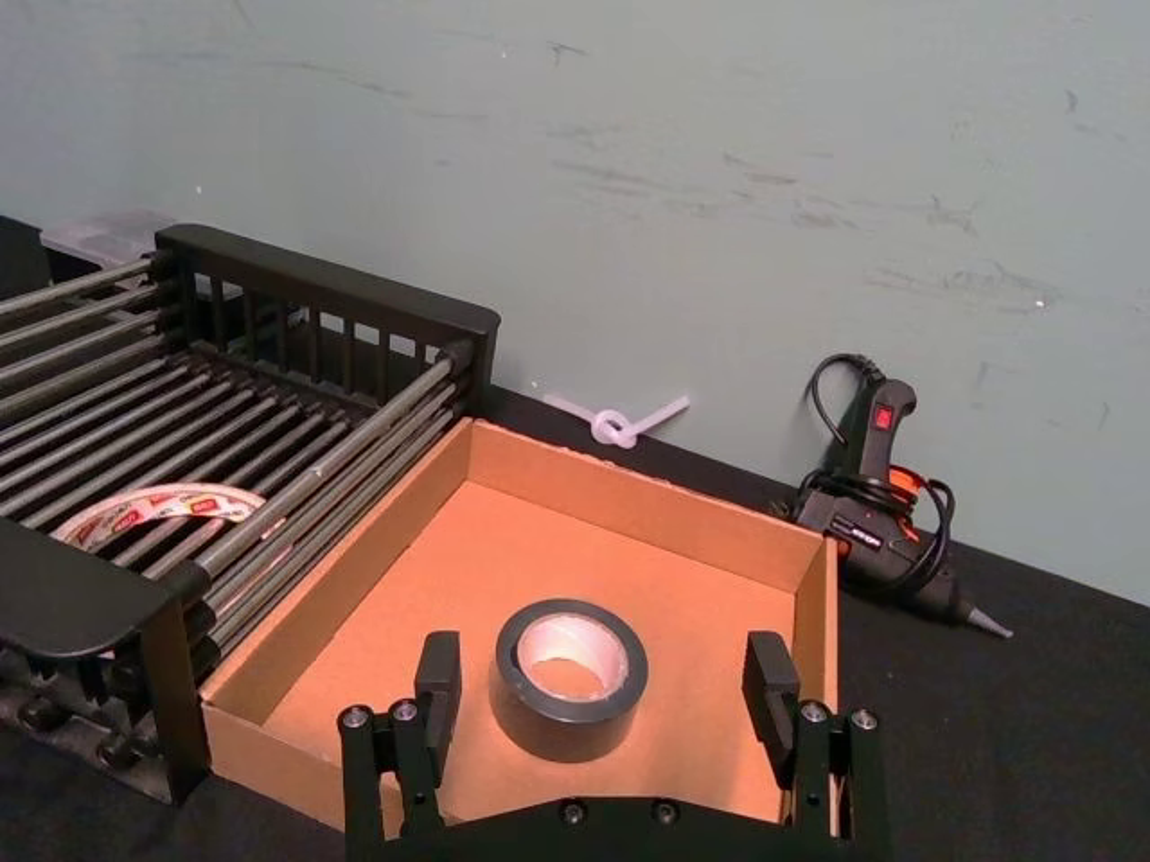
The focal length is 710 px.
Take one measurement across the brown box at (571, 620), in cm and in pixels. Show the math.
Physical size ≈ 22.8 cm
Edges: (260, 626), (836, 615)
Size in the image = sqrt((836 - 260)^2 + (626 - 615)^2) = 576 px
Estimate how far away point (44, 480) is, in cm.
33.7
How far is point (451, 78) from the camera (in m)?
0.412
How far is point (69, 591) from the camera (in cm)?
18.5
